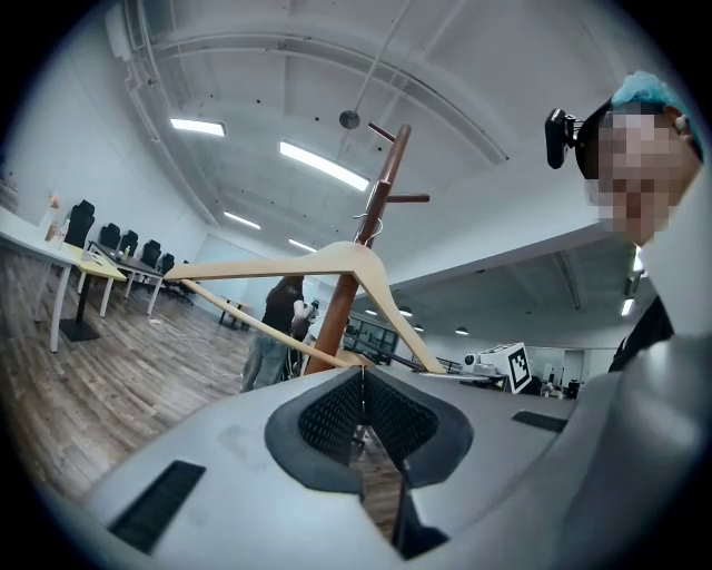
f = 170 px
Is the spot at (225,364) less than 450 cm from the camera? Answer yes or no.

yes

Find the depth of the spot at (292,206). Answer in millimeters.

4354 mm

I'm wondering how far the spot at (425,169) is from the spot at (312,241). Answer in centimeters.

437.5 cm

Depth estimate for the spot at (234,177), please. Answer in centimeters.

345.3 cm

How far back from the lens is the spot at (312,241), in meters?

5.640 m

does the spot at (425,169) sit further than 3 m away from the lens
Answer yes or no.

no

